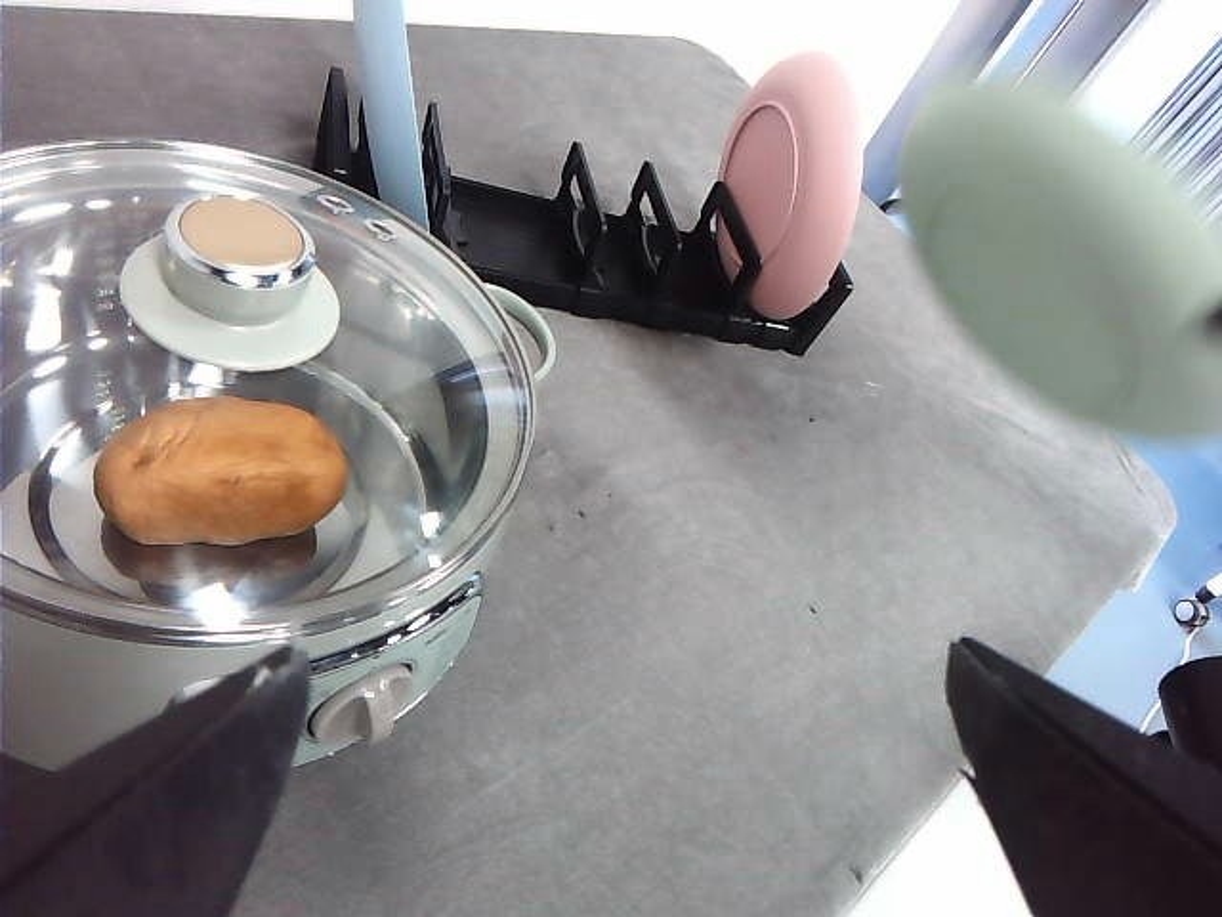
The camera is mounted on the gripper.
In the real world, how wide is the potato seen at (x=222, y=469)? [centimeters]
It's about 6.2 cm across.
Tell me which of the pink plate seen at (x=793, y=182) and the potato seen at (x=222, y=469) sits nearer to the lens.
It's the potato.
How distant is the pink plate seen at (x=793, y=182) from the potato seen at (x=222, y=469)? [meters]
About 0.453 m.
